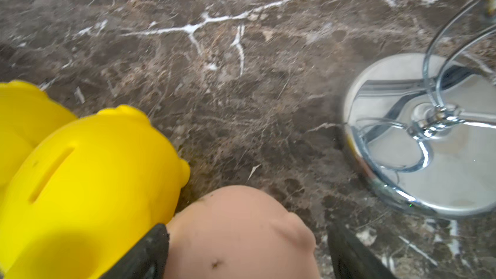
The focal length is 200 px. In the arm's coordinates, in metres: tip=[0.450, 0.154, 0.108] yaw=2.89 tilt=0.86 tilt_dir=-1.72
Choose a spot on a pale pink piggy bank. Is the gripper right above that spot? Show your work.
Pale pink piggy bank: pixel (242, 246)
Spot straight below the gripper: (250, 235)
Offset right in the image: about -0.003 m
Offset up in the image: about -0.004 m
Image right, in the arm's axes = (cos(yaw), sin(yaw)) = (cos(2.89), sin(2.89)) = (-0.969, 0.249)
Image up, in the arm's axes = (-sin(yaw), cos(yaw)) = (-0.249, -0.969)
Move = offset right * image right + offset up * image up = -0.003 * (-0.969, 0.249) + (-0.004) * (-0.249, -0.969) = (0.004, 0.003) m
Target = tip + move = (0.450, 0.154) + (0.004, 0.003) = (0.454, 0.157) m
Length of the move = sqrt(0.004^2 + 0.003^2) = 0.005 m
Lined up (within 0.02 m)? 0.005 < 0.02, so yes
